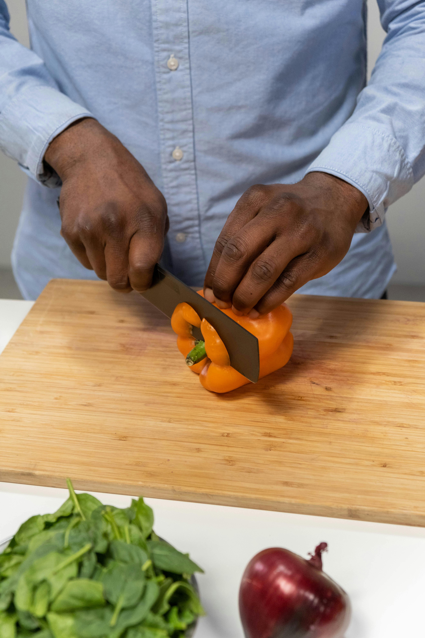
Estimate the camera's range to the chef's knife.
27.9 inches
